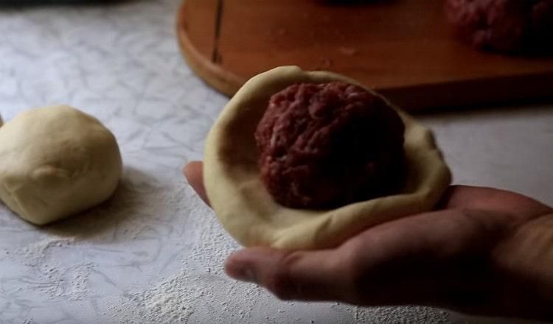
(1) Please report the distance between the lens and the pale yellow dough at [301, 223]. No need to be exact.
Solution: 47 cm
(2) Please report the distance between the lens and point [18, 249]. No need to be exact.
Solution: 58 cm
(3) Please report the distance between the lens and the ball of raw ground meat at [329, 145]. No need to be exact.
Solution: 46 cm
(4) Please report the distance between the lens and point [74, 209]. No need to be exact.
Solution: 60 cm
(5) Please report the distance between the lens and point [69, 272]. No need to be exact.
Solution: 56 cm
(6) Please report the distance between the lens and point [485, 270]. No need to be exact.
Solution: 44 cm
